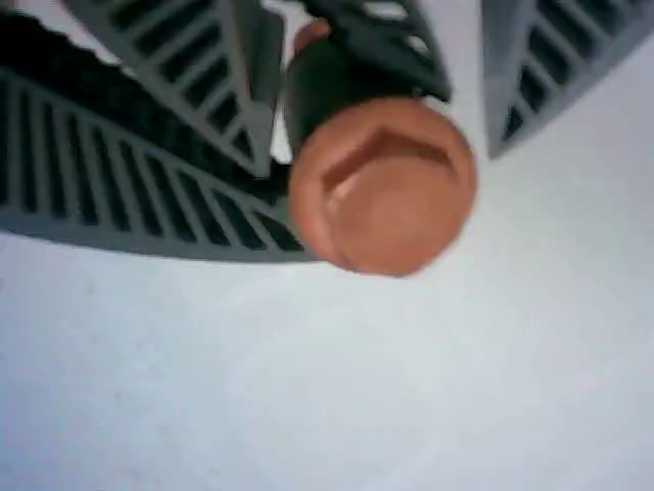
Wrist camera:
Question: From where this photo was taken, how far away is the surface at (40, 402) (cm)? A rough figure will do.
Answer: ~25 cm.

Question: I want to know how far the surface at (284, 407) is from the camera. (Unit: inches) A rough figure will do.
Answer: ~10 in.

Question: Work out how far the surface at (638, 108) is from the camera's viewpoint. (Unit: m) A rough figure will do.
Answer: ~0.32 m.

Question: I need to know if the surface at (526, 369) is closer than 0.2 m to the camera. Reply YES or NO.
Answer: NO.

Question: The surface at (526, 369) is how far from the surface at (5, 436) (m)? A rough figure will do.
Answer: ~0.29 m.

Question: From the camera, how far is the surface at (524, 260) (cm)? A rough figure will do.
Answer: ~29 cm.

